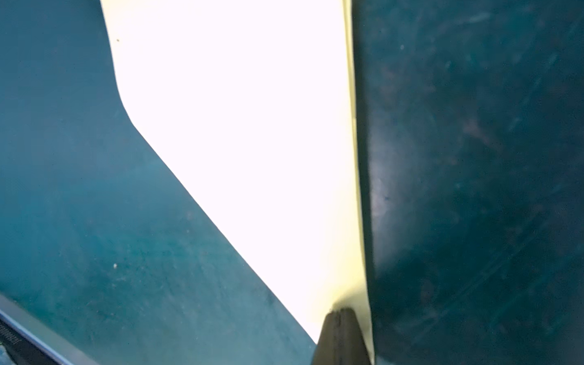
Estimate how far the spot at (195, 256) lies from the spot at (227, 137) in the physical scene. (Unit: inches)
roughly 2 in
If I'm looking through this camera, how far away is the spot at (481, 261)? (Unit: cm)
I'd estimate 7 cm.
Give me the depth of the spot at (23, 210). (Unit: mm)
Its depth is about 201 mm.
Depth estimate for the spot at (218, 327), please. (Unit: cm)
I'd say 14 cm.
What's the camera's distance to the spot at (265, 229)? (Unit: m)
It's about 0.10 m away.
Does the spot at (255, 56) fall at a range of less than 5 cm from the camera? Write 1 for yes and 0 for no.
0
